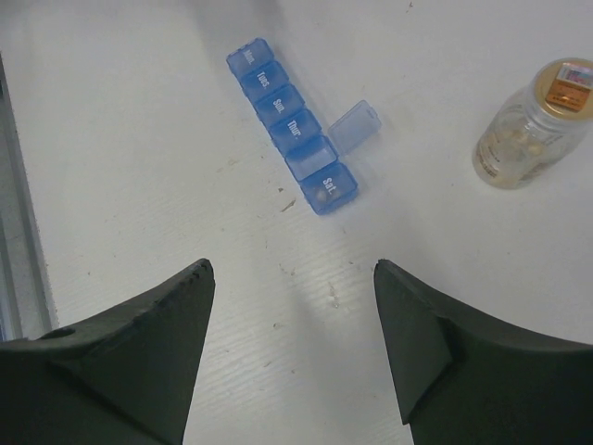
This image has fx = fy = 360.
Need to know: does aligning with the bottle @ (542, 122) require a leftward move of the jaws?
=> no
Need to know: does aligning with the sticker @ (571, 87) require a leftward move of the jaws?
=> no
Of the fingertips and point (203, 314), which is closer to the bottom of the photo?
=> point (203, 314)
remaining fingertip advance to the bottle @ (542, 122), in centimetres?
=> 9 cm
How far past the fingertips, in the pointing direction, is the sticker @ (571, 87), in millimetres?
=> 96 mm
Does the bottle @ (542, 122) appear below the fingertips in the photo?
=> no
